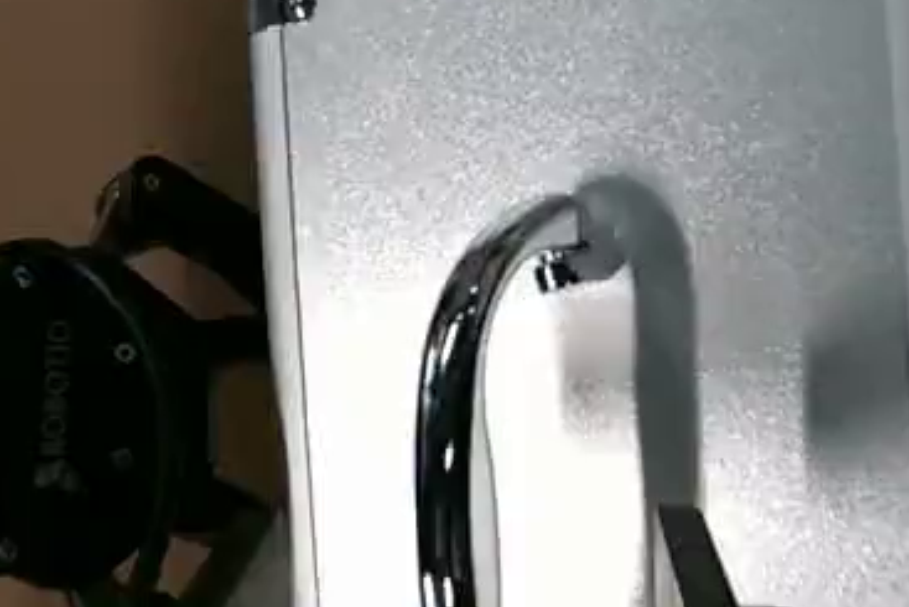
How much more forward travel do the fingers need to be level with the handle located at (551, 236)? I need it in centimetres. 3.0 cm
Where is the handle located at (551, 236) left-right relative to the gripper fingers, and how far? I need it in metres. 0.013 m right
